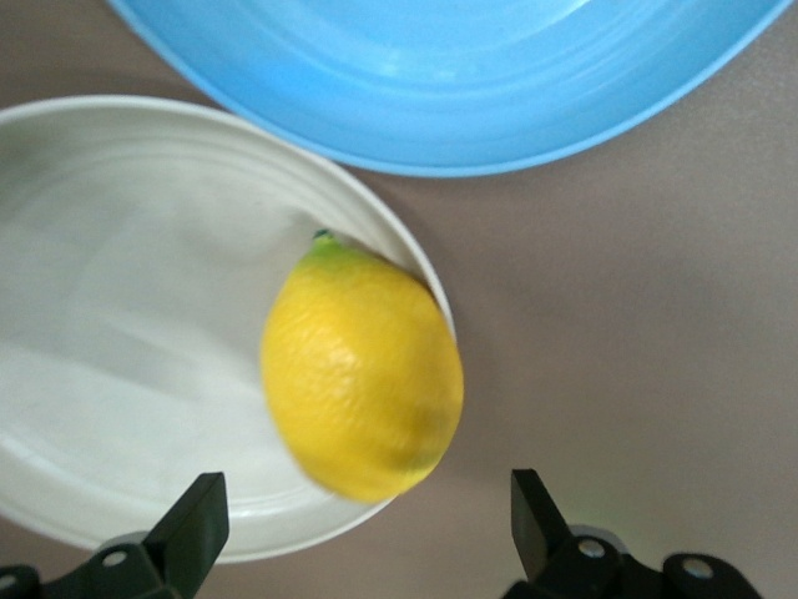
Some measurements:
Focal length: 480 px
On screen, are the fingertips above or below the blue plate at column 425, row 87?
below

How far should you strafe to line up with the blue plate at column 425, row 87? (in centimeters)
right: 1.8 cm

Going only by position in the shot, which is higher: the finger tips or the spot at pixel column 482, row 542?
the finger tips

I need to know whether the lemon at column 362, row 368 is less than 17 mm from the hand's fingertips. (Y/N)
N

